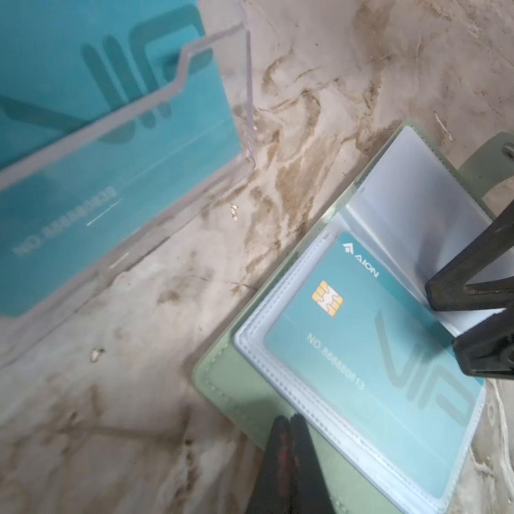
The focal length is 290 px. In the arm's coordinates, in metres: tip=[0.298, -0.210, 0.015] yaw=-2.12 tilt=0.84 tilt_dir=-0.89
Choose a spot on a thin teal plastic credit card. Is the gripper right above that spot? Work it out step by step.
Thin teal plastic credit card: at (363, 343)
Spot straight below the gripper: (278, 434)
Error right in the image ≈ 0.029 m
Error up in the image ≈ 0.029 m
Image right, in the arm's axes = (cos(yaw), sin(yaw)) = (cos(-2.12), sin(-2.12)) = (-0.522, -0.853)
Image up, in the arm's axes = (-sin(yaw), cos(yaw)) = (0.853, -0.522)
Move = error right × image right + error up × image up = 0.029 × (-0.522, -0.853) + 0.029 × (0.853, -0.522) = (0.010, -0.040) m
New position = tip + move = (0.298, -0.210) + (0.010, -0.040) = (0.308, -0.250) m
Distance to move = √(0.010² + (-0.040)²) = 0.041 m
Lined up (within 0.02 m)? 0.041 ≥ 0.02, so no
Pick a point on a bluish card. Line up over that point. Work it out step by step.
Bluish card: at (1, 76)
Spot straight below the gripper: (278, 434)
Error right in the image ≈ -0.075 m
Error up in the image ≈ 0.073 m
Image right, in the arm's axes = (cos(yaw), sin(yaw)) = (cos(-2.12), sin(-2.12)) = (-0.522, -0.853)
Image up, in the arm's axes = (-sin(yaw), cos(yaw)) = (0.853, -0.522)
Move = error right × image right + error up × image up = -0.075 × (-0.522, -0.853) + 0.073 × (0.853, -0.522) = (0.101, 0.026) m
New position = tip + move = (0.298, -0.210) + (0.101, 0.026) = (0.399, -0.184) m
Distance to move = √(0.101² + 0.026²) = 0.104 m
Already lined up (within 0.02 m)? 0.104 ≥ 0.02, so no
